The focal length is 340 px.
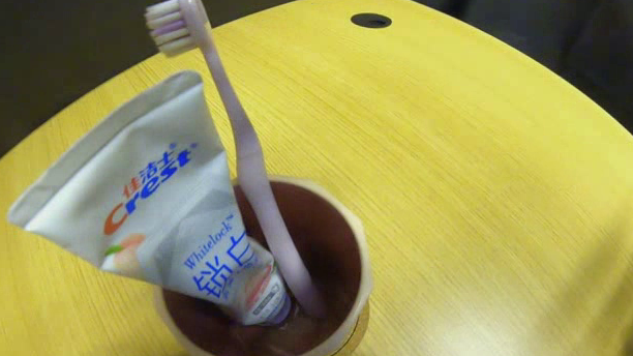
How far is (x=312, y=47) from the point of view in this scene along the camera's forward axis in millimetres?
367

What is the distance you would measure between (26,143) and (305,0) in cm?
45.0

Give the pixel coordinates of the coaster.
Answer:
(356, 334)

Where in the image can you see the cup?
(334, 255)

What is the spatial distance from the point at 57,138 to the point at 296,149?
290 millimetres

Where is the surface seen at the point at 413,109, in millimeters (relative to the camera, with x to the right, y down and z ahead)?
(92, -77, 304)

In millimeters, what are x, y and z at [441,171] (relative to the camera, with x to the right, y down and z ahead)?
(103, -9, 262)

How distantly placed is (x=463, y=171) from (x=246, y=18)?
370 millimetres

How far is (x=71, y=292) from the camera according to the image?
0.667 feet

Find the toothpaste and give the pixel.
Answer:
[150,201]

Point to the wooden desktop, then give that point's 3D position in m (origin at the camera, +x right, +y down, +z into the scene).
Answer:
(513,195), at (0.169, 0.009, 0.249)

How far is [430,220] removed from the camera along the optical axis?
0.774 feet

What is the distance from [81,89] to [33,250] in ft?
0.74

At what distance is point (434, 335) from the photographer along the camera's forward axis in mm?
186

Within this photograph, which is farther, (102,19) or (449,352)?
(102,19)

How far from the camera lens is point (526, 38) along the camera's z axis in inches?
21.49

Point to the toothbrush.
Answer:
(245, 141)

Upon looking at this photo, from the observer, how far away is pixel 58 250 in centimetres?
22.6

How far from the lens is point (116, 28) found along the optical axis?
0.29 meters

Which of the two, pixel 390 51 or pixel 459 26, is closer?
pixel 390 51

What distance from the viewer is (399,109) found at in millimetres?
303

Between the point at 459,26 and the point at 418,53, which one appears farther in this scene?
the point at 459,26
